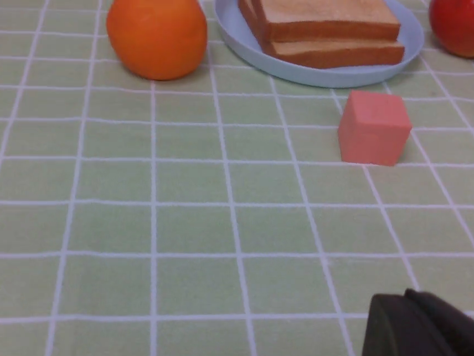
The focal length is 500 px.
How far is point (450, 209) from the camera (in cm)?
32.0
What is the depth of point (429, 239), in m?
0.301
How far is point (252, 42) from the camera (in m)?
0.431
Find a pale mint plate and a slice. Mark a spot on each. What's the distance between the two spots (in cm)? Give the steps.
Pale mint plate: pixel (353, 76), depth: about 39.5 cm
Slice: pixel (298, 20), depth: about 40.2 cm
Difference across the image: about 6.3 cm
Depth difference = 40.2 - 39.5 = 0.7 cm
Straight-line distance = sqrt(difference across the image^2 + depth difference^2) = sqrt(6.3^2 + 0.7^2) = 6.3 cm
